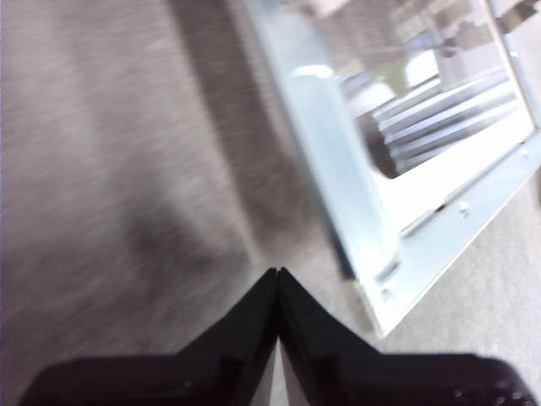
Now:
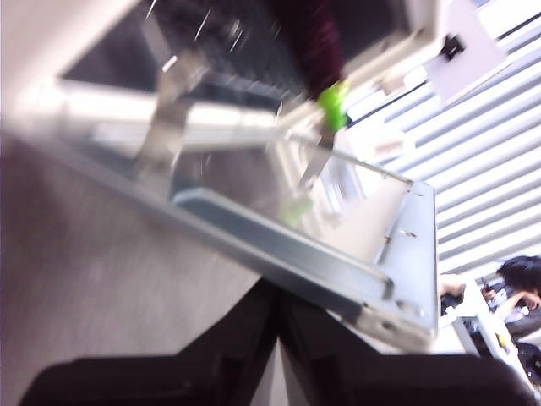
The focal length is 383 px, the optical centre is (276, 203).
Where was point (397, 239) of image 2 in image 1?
moved
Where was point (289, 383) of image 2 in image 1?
on the gripper
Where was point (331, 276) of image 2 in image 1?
moved
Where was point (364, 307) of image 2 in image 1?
moved
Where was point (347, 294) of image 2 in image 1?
moved
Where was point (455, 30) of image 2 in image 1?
out of view
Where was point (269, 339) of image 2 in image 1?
on the gripper
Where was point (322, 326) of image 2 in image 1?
on the gripper
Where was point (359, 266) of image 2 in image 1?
moved
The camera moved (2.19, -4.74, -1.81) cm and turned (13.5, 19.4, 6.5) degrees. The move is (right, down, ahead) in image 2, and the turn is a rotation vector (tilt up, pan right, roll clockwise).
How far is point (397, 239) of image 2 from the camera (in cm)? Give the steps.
In image 1: it moved, so can't triangulate
Depth by eye ≈ 15.1 cm
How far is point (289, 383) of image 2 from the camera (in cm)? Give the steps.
In image 1: it moves with the camera, so can't triangulate
Depth by eye ≈ 10.5 cm
